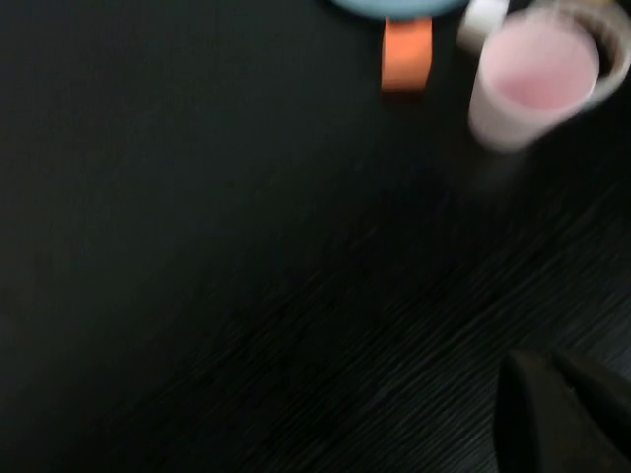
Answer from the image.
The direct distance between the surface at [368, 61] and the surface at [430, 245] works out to 171 millimeters.
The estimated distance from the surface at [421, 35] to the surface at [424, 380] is 274 millimeters.
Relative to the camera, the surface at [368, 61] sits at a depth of 515 millimeters.
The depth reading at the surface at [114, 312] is 472 millimeters.
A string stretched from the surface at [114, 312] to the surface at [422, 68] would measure 313 millimeters.
